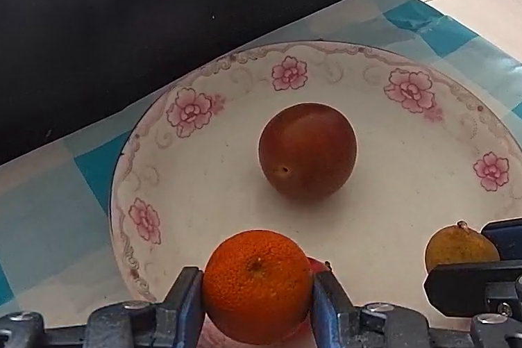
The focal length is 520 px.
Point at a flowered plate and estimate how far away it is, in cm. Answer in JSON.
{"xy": [436, 156], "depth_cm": 24.2}
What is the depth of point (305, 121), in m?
0.211
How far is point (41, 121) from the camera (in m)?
0.253
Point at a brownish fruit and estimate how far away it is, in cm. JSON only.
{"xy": [309, 146], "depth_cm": 20.9}
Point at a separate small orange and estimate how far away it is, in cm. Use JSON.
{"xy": [259, 275], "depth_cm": 13.8}
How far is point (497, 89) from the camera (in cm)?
29.2
